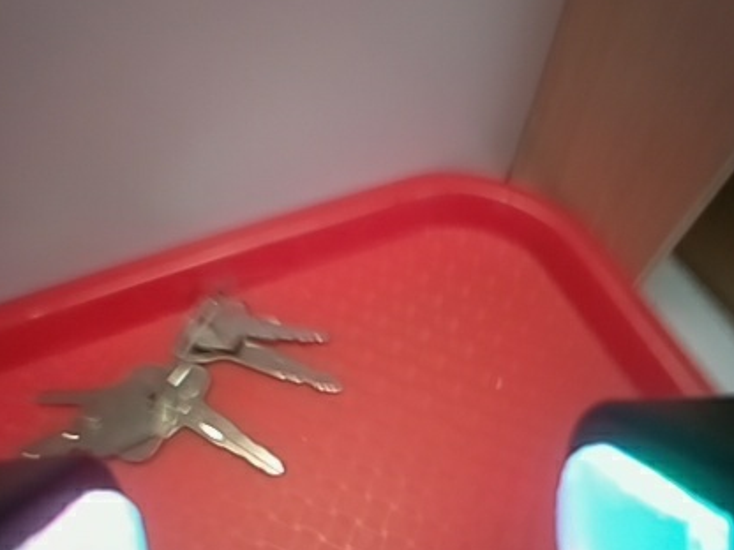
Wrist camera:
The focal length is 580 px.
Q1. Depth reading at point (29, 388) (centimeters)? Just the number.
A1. 22.4

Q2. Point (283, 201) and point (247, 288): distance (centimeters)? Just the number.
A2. 4.2

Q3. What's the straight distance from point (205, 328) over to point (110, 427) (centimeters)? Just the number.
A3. 5.3

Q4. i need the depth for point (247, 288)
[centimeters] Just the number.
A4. 25.3

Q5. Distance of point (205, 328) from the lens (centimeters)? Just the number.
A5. 24.1

